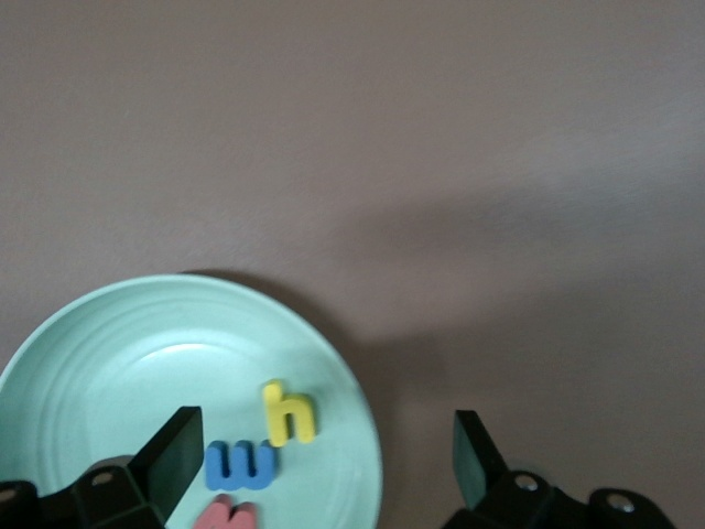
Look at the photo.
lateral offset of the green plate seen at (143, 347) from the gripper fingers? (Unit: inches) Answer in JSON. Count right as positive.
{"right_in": -4.1}

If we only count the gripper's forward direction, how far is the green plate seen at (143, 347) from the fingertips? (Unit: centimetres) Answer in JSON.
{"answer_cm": 6.7}

